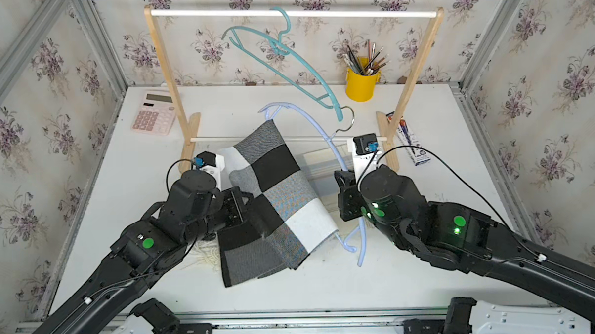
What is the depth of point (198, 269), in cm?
84.9
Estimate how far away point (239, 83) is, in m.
1.267
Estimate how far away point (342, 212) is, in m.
0.605
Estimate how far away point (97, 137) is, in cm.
112.2
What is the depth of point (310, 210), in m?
0.720
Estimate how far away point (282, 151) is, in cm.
79.5
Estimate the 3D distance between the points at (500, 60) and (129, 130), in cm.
116.4
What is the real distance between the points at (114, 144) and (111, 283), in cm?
69.1
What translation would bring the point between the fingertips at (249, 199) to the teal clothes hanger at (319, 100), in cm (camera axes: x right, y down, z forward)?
15.3, -20.9, 7.0
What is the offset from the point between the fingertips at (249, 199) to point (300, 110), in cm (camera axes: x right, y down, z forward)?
10.5, -18.5, 1.2
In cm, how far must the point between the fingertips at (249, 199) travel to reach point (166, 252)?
25.3
